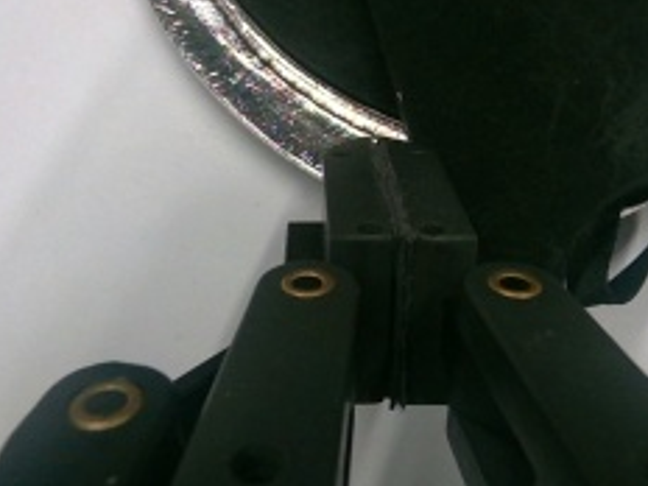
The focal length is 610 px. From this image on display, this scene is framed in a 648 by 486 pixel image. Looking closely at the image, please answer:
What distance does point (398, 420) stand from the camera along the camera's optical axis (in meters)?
0.10

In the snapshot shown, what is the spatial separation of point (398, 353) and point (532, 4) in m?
0.07

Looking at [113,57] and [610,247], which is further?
[113,57]

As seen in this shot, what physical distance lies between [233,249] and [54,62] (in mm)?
60

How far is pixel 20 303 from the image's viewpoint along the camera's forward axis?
0.11 m

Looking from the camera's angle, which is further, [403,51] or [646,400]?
[403,51]

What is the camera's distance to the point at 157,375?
0.06 m

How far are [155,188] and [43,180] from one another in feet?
0.07

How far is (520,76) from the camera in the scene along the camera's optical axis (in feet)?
0.35

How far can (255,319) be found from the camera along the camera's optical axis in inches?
2.72

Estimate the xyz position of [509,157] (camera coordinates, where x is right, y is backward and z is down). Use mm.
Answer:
(31, -101, -14)

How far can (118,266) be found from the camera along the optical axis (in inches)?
4.44

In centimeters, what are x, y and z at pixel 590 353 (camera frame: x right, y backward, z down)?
(2.8, -6.3, 1.2)

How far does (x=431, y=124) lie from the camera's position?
0.344 feet

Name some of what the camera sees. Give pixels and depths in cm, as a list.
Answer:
- black backing (571, 51): 10.7 cm

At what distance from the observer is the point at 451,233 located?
7.8 centimetres

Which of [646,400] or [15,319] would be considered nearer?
[646,400]

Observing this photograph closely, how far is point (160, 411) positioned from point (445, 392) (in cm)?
4.0
